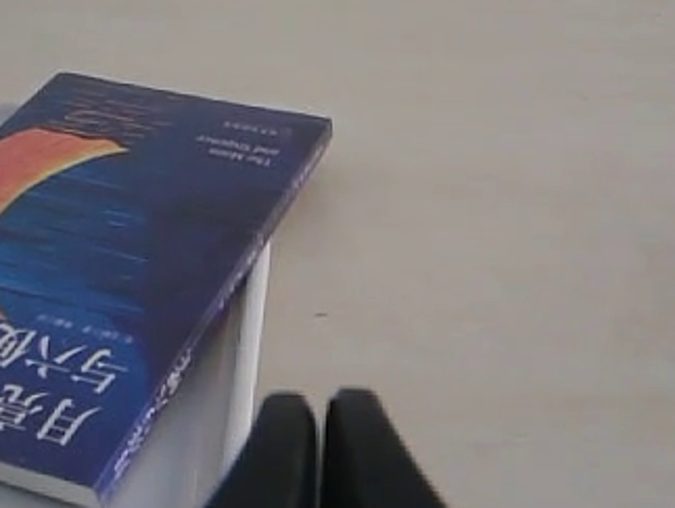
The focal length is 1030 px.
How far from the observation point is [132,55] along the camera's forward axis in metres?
0.569

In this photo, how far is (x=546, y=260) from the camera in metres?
0.426

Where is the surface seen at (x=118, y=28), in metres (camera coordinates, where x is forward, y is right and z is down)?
(0.594, -0.128, -0.132)

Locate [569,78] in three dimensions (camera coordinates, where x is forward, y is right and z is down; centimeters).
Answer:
(54.7, 12.4, -9.4)

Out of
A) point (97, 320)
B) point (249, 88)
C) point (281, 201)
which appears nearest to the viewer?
point (97, 320)

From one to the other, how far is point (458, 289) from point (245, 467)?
0.320 meters

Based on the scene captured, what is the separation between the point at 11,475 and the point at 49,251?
0.331ft

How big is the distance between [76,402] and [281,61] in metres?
0.274

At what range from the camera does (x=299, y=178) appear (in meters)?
0.436

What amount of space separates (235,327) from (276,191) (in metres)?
0.065

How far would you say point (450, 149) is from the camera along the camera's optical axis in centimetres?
49.3

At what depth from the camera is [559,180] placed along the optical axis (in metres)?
0.472

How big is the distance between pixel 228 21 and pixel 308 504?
0.537 metres

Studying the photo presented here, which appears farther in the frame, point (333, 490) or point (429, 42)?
point (429, 42)

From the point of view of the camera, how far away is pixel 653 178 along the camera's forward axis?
474 millimetres

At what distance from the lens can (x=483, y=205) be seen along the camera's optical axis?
0.456 metres

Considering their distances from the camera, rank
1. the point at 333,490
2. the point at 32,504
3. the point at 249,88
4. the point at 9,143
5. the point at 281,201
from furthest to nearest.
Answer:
the point at 249,88 > the point at 9,143 > the point at 281,201 > the point at 32,504 > the point at 333,490

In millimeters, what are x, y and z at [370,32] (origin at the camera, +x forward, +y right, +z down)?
(592, 19, -129)

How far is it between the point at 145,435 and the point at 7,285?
0.089 metres

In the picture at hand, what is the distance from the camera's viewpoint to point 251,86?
1.777 ft

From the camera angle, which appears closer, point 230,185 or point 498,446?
point 498,446

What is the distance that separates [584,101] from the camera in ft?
1.731

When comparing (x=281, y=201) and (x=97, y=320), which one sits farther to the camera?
(x=281, y=201)
